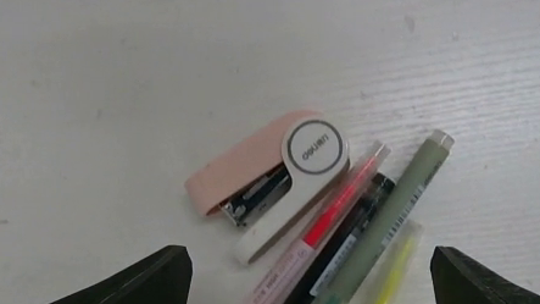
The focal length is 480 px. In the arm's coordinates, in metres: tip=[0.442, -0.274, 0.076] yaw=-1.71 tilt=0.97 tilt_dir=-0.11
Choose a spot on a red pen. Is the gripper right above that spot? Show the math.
Red pen: at (288, 277)
Where the gripper would land: (318, 253)
Gap right in the picture ≈ -0.013 m
Gap up in the picture ≈ -0.010 m
Picture right, in the arm's axes = (cos(yaw), sin(yaw)) = (cos(-1.71), sin(-1.71)) = (-0.139, -0.990)
Picture up, in the arm's axes = (-sin(yaw), cos(yaw)) = (0.990, -0.139)
Move = gap right × picture right + gap up × picture up = -0.013 × (-0.139, -0.990) + (-0.010) × (0.990, -0.139) = (-0.008, 0.014) m
New position = tip + move = (0.442, -0.274) + (-0.008, 0.014) = (0.434, -0.260) m
Length of the move = √((-0.008)² + 0.014²) = 0.016 m
Lined up (within 0.02 m)? 0.016 < 0.02, so yes
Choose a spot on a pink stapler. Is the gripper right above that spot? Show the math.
Pink stapler: at (263, 176)
Where the gripper would land: (318, 253)
Gap right in the picture ≈ -0.020 m
Gap up in the picture ≈ 0.030 m
Picture right, in the arm's axes = (cos(yaw), sin(yaw)) = (cos(-1.71), sin(-1.71)) = (-0.139, -0.990)
Picture up, in the arm's axes = (-sin(yaw), cos(yaw)) = (0.990, -0.139)
Move = gap right × picture right + gap up × picture up = -0.020 × (-0.139, -0.990) + 0.030 × (0.990, -0.139) = (0.032, 0.016) m
New position = tip + move = (0.442, -0.274) + (0.032, 0.016) = (0.474, -0.258) m
Length of the move = √(0.032² + 0.016²) = 0.036 m
Lined up (within 0.02 m)? 0.036 ≥ 0.02, so no
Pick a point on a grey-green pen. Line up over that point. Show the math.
Grey-green pen: at (397, 210)
Where the gripper would land: (318, 253)
Gap right in the picture ≈ 0.033 m
Gap up in the picture ≈ 0.017 m
Picture right, in the arm's axes = (cos(yaw), sin(yaw)) = (cos(-1.71), sin(-1.71)) = (-0.139, -0.990)
Picture up, in the arm's axes = (-sin(yaw), cos(yaw)) = (0.990, -0.139)
Move = gap right × picture right + gap up × picture up = 0.033 × (-0.139, -0.990) + 0.017 × (0.990, -0.139) = (0.012, -0.035) m
New position = tip + move = (0.442, -0.274) + (0.012, -0.035) = (0.454, -0.309) m
Length of the move = √(0.012² + (-0.035)²) = 0.037 m
Already lined up (within 0.02 m)? 0.037 ≥ 0.02, so no
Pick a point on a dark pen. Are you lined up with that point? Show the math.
Dark pen: at (322, 259)
Where the gripper would land: (318, 253)
Gap right in the picture ≈ 0.001 m
Gap up in the picture ≈ -0.003 m
Picture right, in the arm's axes = (cos(yaw), sin(yaw)) = (cos(-1.71), sin(-1.71)) = (-0.139, -0.990)
Picture up, in the arm's axes = (-sin(yaw), cos(yaw)) = (0.990, -0.139)
Move = gap right × picture right + gap up × picture up = 0.001 × (-0.139, -0.990) + (-0.003) × (0.990, -0.139) = (-0.003, -0.001) m
New position = tip + move = (0.442, -0.274) + (-0.003, -0.001) = (0.439, -0.275) m
Length of the move = √((-0.003)² + (-0.001)²) = 0.003 m
Lined up (within 0.02 m)? 0.003 < 0.02, so yes
